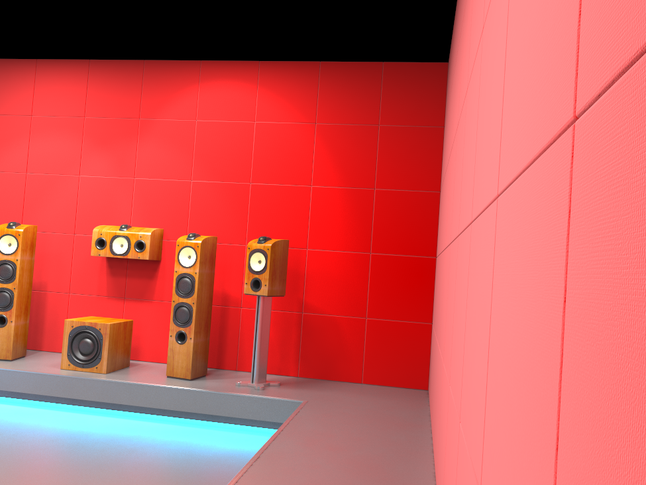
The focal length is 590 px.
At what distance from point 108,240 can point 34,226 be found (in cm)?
59

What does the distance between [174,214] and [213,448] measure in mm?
2057

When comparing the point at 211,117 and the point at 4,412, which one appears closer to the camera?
the point at 4,412

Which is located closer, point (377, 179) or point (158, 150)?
point (377, 179)

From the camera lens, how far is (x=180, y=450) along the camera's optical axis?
133 inches

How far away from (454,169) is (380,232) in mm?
2029

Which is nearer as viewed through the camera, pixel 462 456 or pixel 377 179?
pixel 462 456

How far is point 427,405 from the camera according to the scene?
154 inches

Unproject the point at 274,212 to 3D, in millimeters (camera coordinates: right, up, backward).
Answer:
(-385, 240, -4669)

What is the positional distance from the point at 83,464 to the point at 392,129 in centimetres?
310

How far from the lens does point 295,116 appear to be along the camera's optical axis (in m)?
4.69

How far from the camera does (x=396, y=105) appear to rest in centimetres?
456

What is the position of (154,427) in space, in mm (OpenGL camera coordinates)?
(-1104, -1206, -3825)

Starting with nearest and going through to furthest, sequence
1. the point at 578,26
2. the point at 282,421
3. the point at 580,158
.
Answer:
the point at 580,158 < the point at 578,26 < the point at 282,421

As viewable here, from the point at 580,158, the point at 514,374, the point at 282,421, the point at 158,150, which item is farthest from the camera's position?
the point at 158,150

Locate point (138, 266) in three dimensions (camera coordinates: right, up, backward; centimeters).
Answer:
(-152, -19, -483)

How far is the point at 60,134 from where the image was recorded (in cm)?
501

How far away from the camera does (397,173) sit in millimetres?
4531

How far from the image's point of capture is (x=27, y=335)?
462 centimetres

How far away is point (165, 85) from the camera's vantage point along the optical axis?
4.88m

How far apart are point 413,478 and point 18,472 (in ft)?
6.32

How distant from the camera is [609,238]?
0.39m

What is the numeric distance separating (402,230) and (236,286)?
138cm
